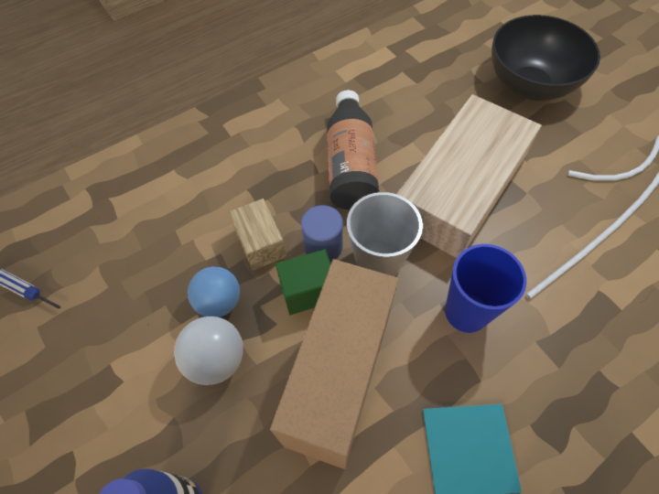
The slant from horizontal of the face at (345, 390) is 0°.
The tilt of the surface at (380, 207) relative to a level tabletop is 82°.
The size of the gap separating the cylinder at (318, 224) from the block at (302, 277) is 0.3 in.
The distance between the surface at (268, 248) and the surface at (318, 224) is 2.4 in.
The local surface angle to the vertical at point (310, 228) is 89°.
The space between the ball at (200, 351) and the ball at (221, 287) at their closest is 0.2 in.
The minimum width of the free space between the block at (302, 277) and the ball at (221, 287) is 1.7 in.
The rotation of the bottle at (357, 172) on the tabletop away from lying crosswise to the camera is 88°.
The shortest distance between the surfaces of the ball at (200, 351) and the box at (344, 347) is 2.6 in.
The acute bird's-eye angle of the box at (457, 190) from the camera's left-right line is 55°.
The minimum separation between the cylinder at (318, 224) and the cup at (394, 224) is 0.4 in.
